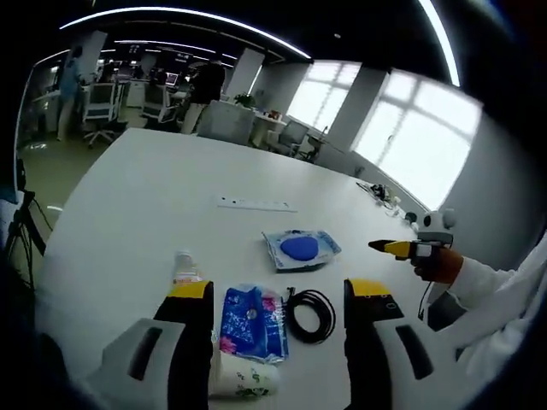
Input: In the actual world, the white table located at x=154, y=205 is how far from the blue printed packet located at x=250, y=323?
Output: 35.1 cm
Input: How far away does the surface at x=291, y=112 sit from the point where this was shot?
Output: 423.5 cm
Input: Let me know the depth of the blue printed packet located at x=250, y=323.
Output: 24.3 cm
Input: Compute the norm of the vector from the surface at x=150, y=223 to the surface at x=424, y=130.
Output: 287.2 cm
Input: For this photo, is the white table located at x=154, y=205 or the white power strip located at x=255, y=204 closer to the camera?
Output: the white table
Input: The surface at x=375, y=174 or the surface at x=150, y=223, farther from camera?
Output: the surface at x=375, y=174
